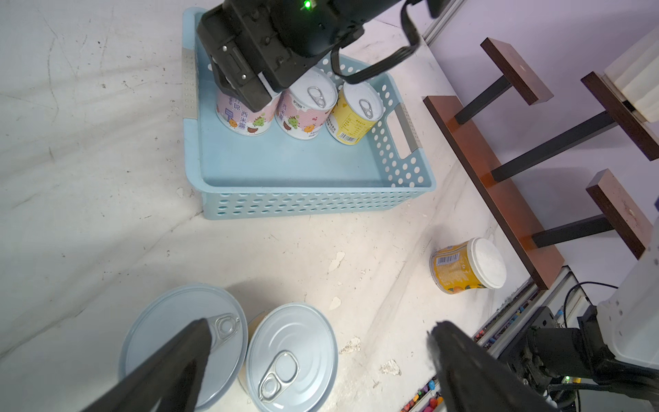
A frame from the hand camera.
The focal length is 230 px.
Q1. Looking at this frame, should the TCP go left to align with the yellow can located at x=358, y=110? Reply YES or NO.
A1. NO

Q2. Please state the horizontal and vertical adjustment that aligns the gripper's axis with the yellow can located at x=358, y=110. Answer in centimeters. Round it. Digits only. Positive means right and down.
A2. [5, -5]

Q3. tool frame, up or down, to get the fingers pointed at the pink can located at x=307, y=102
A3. up

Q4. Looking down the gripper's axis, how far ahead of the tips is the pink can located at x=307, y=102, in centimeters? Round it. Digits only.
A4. 26

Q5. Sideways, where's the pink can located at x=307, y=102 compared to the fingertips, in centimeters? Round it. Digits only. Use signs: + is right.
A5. -2

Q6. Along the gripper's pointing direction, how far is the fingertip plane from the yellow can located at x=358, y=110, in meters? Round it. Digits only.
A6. 0.30

